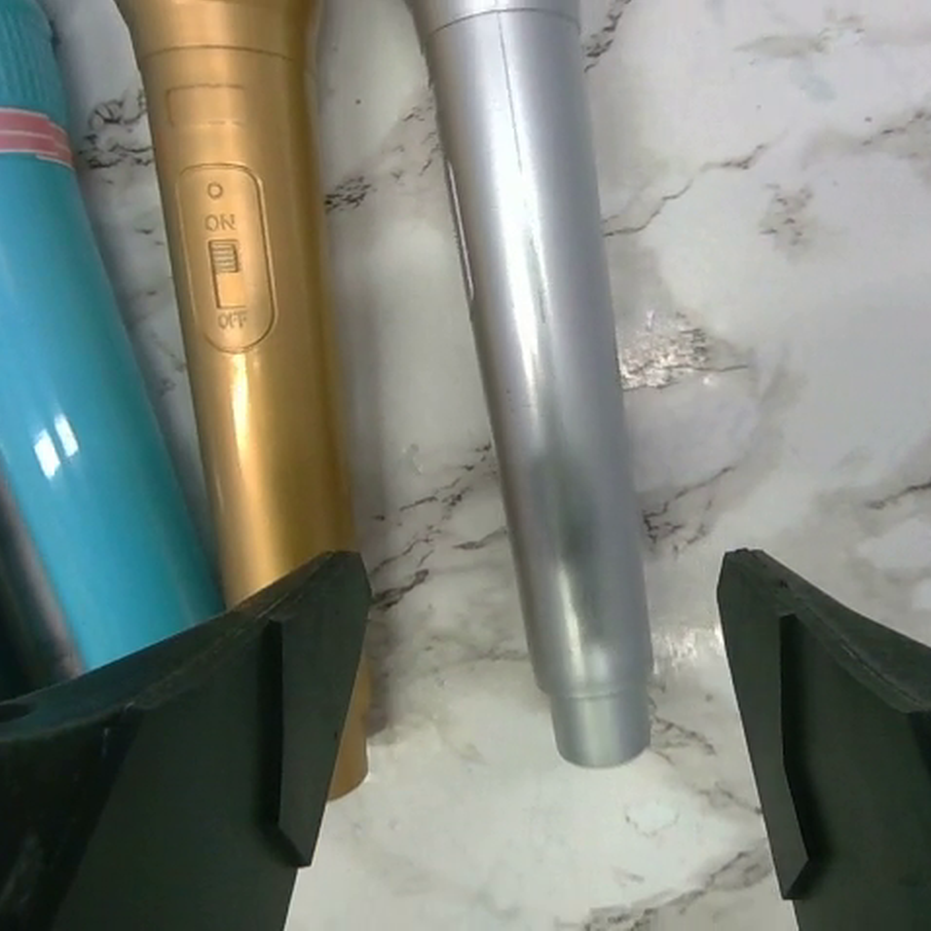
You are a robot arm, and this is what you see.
> Tell me the distance from the viewpoint to the gold microphone. [millimetres]
155mm
> In the left-right direction, how far is the gold microphone from the fingers? [millimetres]
left 65mm
